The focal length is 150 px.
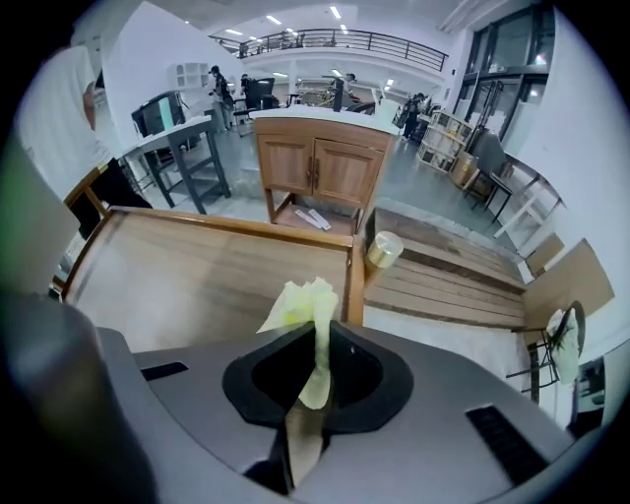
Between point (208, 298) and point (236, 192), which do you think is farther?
point (236, 192)

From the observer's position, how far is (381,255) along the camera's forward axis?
111mm

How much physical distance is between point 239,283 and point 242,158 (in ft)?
5.468

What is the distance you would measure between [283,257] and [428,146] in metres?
2.766

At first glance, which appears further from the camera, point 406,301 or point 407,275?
point 407,275

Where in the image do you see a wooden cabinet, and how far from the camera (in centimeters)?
(320, 168), 59.2 centimeters

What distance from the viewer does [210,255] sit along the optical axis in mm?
146

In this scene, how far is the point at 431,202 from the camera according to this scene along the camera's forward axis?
1098 mm

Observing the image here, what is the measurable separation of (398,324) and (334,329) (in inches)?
33.13

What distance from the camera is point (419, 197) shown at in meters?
1.116

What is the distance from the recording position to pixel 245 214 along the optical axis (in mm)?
1184

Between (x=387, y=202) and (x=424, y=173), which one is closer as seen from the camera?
(x=387, y=202)

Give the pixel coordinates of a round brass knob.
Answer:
(385, 248)

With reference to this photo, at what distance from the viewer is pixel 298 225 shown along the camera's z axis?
956 mm

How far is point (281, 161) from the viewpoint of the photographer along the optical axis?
0.610 meters

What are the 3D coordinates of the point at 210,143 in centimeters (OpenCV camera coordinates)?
(-89.5, -86.3, 86.3)

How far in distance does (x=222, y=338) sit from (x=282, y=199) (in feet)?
4.153

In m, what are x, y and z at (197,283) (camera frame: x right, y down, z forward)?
(-0.130, 0.033, 0.127)

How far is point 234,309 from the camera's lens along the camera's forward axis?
0.382ft
